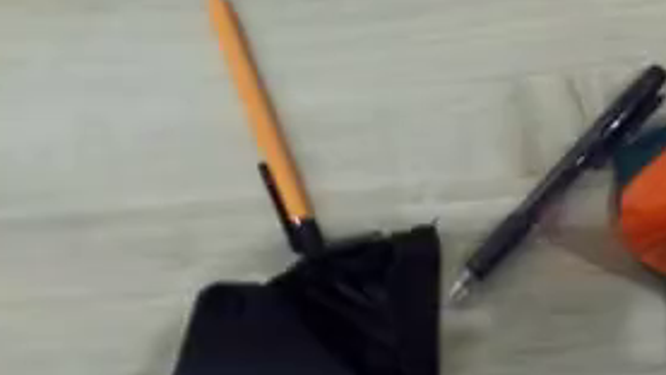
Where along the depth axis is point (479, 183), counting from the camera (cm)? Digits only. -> 39.0
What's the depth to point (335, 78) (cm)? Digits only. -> 40.4
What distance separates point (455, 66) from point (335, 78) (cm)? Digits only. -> 5.5
